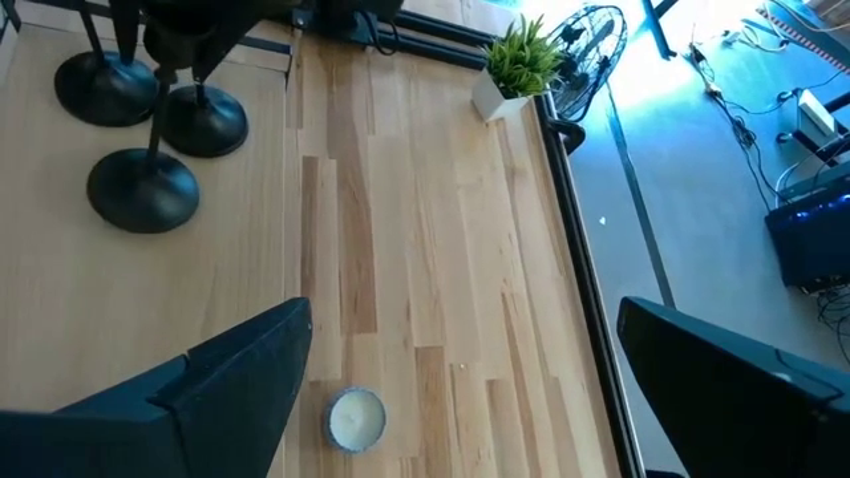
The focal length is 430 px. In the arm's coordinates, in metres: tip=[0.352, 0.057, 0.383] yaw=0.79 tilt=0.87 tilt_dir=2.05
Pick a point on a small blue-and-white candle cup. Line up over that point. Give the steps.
Small blue-and-white candle cup: pixel (355, 417)
Spot straight below the gripper: (311, 414)
Offset right in the image ≈ 0.042 m
Offset up in the image ≈ -0.002 m
Image right, in the arm's axes = (cos(yaw), sin(yaw)) = (cos(0.79), sin(0.79)) = (0.704, 0.710)
Image up, in the arm's axes = (-sin(yaw), cos(yaw)) = (-0.710, 0.704)
Move = offset right * image right + offset up * image up = 0.042 * (0.704, 0.710) + (-0.002) * (-0.710, 0.704) = (0.031, 0.028) m
New position = tip + move = (0.352, 0.057) + (0.031, 0.028) = (0.383, 0.085) m
Distance to move = sqrt(0.031^2 + 0.028^2) = 0.042 m
Already lined up (within 0.02 m)? 0.042 >= 0.02, so no
